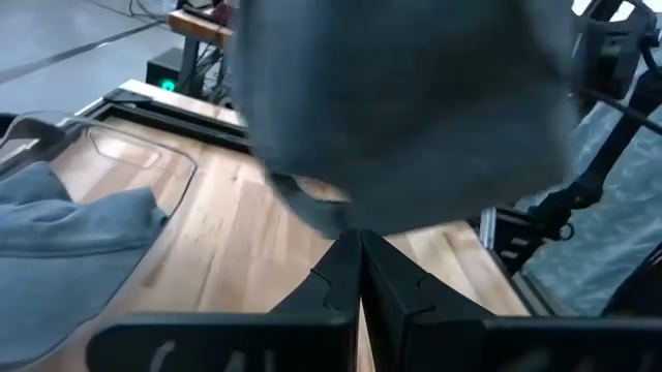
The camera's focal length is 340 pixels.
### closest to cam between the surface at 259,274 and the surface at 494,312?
surface at 259,274

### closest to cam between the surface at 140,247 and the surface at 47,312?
surface at 47,312

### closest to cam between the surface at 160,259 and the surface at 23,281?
surface at 23,281

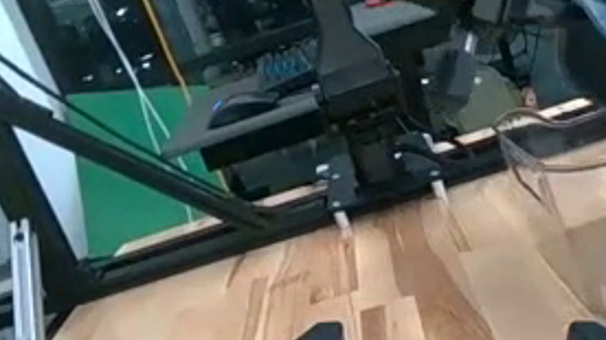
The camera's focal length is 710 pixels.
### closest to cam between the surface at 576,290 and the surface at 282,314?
surface at 576,290

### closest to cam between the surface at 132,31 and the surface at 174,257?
surface at 174,257

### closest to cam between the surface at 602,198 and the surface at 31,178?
surface at 602,198

